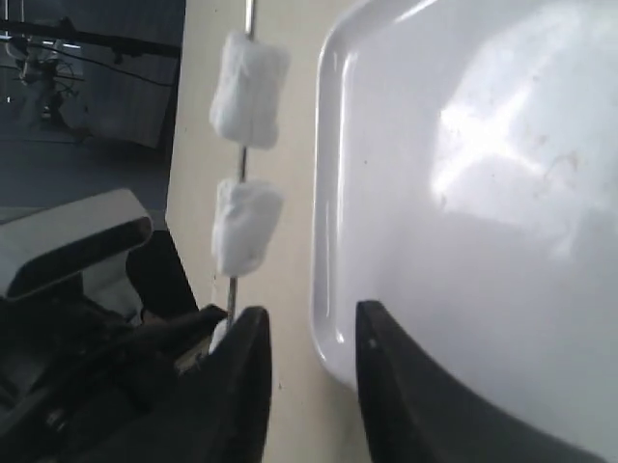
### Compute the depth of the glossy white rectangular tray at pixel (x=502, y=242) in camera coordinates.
166 mm.

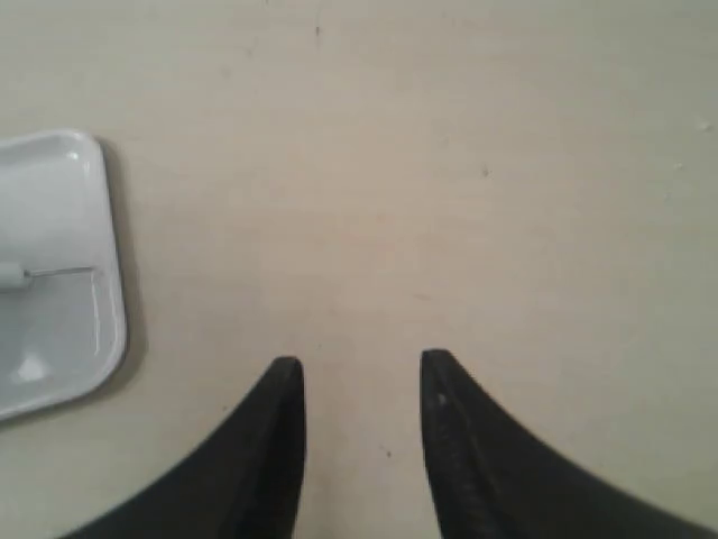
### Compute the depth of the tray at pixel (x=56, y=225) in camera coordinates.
352 mm.

